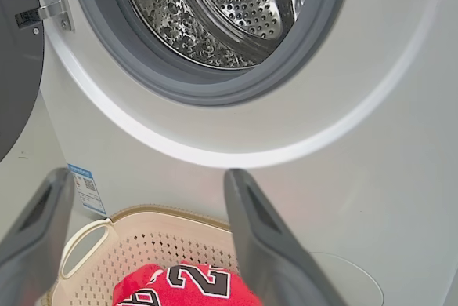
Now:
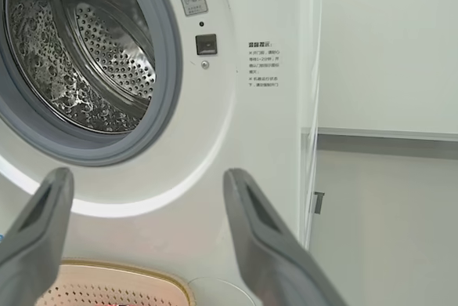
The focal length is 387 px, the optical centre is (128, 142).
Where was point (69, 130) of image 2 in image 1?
[174, 62]
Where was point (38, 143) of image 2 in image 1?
[139, 73]
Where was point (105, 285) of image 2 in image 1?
[197, 242]
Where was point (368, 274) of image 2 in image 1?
out of view
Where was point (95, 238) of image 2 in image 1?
[191, 189]
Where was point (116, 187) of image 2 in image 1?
[225, 133]
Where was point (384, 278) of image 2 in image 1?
out of view
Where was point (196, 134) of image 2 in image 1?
[352, 73]
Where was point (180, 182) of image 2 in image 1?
[314, 134]
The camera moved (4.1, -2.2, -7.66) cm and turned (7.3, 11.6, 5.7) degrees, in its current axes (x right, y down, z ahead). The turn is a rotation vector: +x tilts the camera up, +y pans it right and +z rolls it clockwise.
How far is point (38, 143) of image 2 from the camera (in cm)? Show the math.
Match in image 1: (139, 73)
Lens distortion: small
Without the rotation = (139, 73) rotated by (-7.3, -11.6, -5.7) degrees = (56, 126)
Parallax in x = 56 − 38 = 18 px
Pixels from centre = 56 − 128 = -72 px
Depth = (focal length × move right − pixels from centre × move ahead) / parallax = (387 × 4.1 − (-72) × (-7.66)) / 18 = (1586.7 − 551.52) / 18 = 1035.18 / 18 = 57.5 cm
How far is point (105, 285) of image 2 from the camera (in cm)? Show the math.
Match in image 1: (197, 242)
Lens distortion: small
Without the rotation = (197, 242) rotated by (-7.3, -11.6, -5.7) degrees = (131, 291)
Parallax in x = 131 − 105 = 26 px
Pixels from centre = 131 − 128 = 3 px
Depth = (focal length × move right − pixels from centre × move ahead) / parallax = (387 × 4.1 − 3 × (-7.66)) / 26 = (1586.7 − (-22.98)) / 26 = 1609.68 / 26 = 61.9 cm
